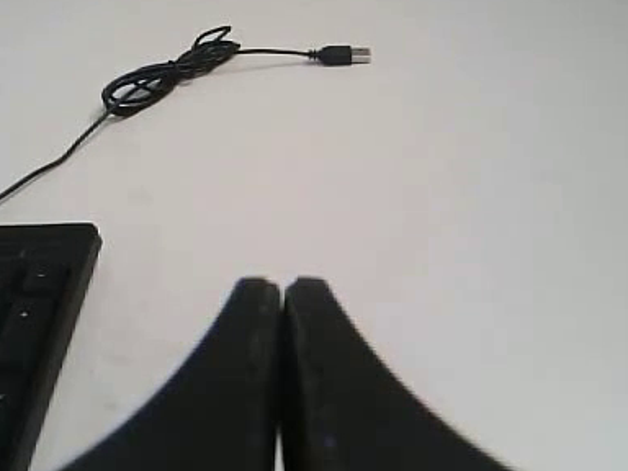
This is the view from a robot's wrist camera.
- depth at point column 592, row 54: 49.6 cm
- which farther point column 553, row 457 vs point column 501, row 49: point column 501, row 49
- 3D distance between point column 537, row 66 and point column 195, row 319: 27.6 cm
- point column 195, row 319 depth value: 33.4 cm
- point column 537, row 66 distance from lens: 48.8 cm
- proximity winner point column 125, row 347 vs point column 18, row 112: point column 125, row 347
